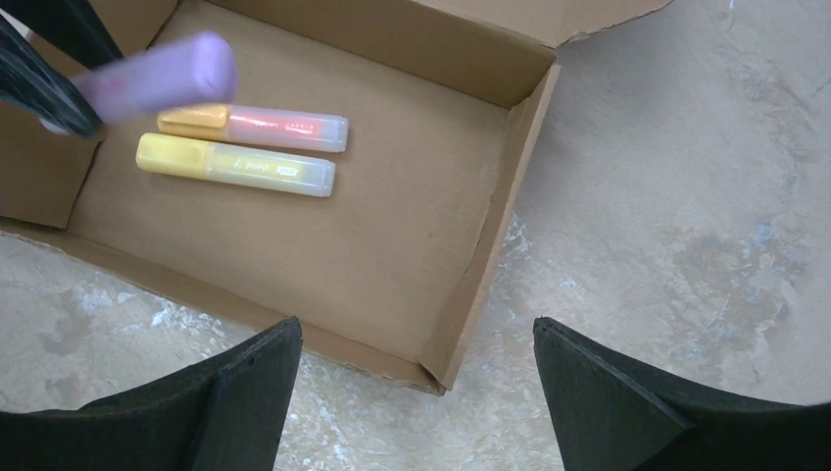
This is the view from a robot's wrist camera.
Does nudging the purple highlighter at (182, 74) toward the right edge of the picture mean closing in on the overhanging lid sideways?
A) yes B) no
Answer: A
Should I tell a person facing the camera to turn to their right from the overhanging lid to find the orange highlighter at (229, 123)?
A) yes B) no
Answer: A
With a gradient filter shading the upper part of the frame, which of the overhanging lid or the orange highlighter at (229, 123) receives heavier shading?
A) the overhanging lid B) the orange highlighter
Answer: A
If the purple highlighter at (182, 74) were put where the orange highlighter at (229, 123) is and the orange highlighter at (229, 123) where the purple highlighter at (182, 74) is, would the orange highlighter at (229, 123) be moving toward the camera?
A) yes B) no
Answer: A
